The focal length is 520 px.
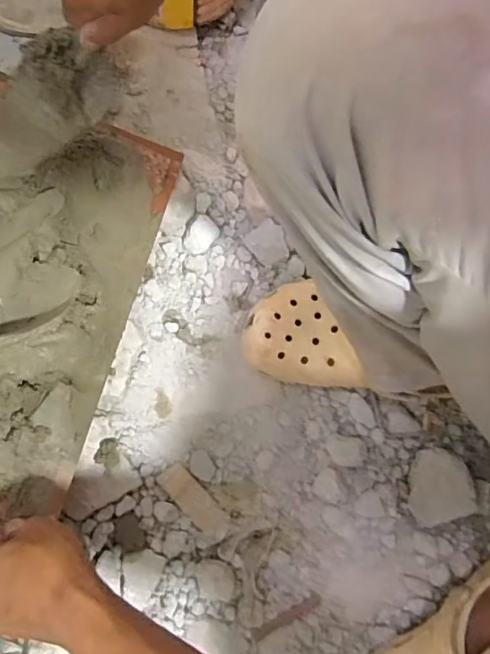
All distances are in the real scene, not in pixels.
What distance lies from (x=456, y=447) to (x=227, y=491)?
237 mm

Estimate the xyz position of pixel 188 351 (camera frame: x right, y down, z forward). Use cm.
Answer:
(-6.8, 1.7, 55.9)

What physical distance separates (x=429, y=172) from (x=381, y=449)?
42.2 cm

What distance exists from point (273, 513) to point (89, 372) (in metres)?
0.233

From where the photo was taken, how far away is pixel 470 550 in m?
0.590

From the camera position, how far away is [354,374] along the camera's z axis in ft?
1.792

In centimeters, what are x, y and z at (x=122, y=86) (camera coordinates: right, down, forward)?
(-15.5, -30.2, 58.1)

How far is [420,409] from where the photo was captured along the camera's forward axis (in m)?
0.610

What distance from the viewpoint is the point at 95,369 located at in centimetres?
48.4

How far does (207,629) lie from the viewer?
528 mm

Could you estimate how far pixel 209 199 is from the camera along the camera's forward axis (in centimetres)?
58.4

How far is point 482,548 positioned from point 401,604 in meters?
0.094

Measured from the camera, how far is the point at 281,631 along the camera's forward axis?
0.554 m

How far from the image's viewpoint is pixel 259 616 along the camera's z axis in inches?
21.58

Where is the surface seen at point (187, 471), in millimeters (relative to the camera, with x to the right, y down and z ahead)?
(-68, 134, 550)

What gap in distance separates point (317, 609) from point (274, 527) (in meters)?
0.080

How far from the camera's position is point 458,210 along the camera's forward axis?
0.232 m

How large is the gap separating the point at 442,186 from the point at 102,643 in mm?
292
